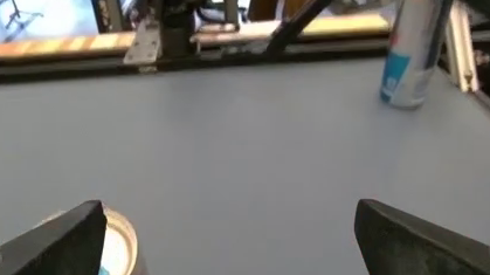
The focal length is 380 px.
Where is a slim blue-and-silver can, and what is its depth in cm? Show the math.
Pixel: (416, 38)
Endpoints: (391, 35), (440, 44)
Span in pixels = √((440 - 391)² + (44 - 35)²) = 50 px
Real span ≈ 5.1 cm
Distance from the camera = focal length × real span / span in pixels = 380 × 5.1 / 50 = 38.8 cm
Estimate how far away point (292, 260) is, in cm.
30.7
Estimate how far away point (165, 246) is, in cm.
33.1
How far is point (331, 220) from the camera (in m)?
0.33
